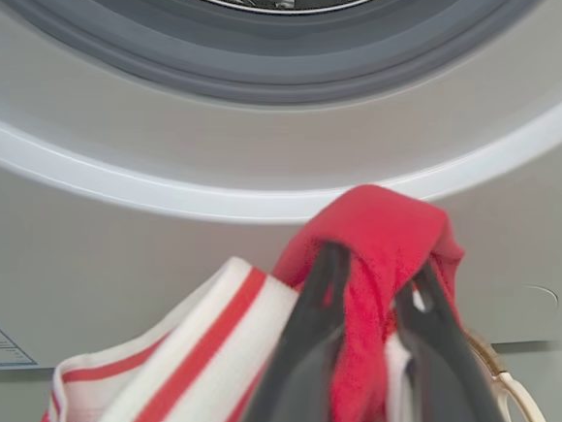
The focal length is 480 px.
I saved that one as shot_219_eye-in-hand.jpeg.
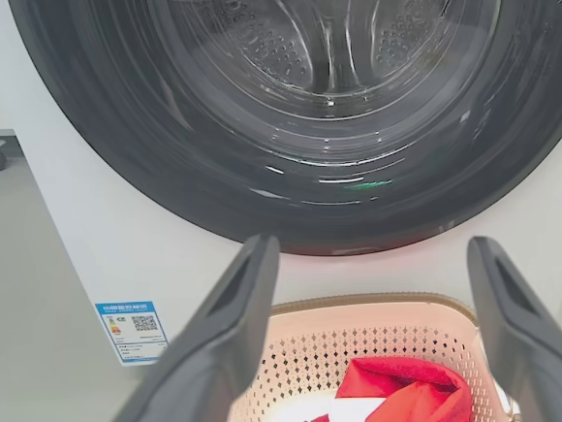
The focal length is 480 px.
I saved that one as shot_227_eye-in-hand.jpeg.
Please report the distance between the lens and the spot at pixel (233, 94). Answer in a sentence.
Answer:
I'd estimate 17.8 inches.
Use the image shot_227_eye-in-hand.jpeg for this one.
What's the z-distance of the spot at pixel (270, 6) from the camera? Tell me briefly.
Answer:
Approximately 17.3 inches.
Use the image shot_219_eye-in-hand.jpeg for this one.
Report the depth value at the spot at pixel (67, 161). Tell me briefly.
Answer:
Approximately 11.2 inches.
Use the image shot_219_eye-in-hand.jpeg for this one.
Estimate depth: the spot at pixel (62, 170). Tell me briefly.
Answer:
Around 11.1 inches.
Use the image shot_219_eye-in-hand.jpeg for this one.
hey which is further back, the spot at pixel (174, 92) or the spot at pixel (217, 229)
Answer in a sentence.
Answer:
The spot at pixel (217, 229) sits farther back.
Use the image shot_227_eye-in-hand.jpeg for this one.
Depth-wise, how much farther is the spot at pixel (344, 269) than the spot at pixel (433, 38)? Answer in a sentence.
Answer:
That's about 4.5 inches.
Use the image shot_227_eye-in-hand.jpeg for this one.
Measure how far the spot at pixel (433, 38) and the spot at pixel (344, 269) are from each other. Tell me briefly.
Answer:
10.4 inches or so.
